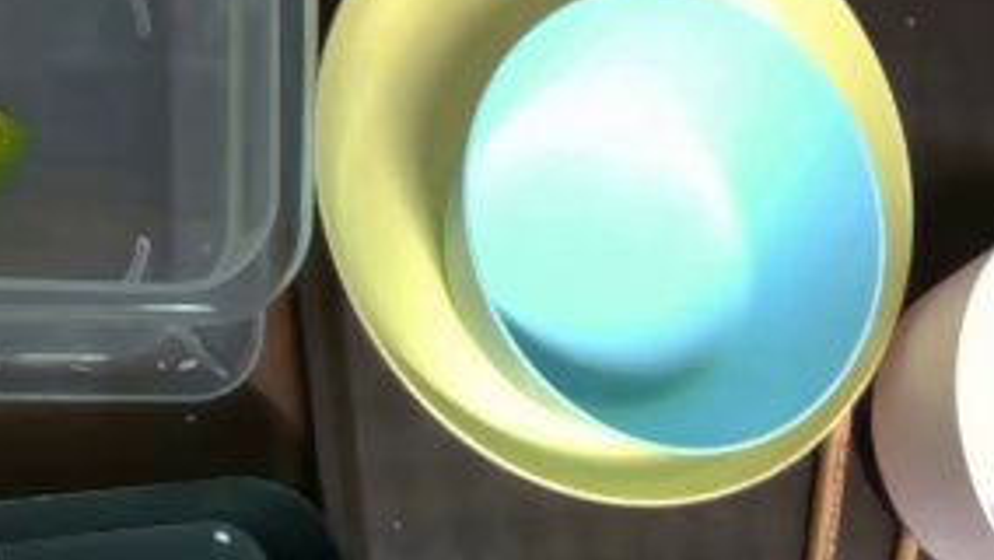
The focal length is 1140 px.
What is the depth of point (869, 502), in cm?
35.3
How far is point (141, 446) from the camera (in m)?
0.289
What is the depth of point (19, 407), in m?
0.281
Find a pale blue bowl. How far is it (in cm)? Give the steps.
Pixel: (670, 173)
Edges: (463, 220), (880, 220)
Span in pixels = 880 − 463 = 417 px
True span ≈ 11.2 cm
Depth = focal length × true span ÷ span in pixels = 1140 × 11.2 ÷ 417 = 30.6 cm
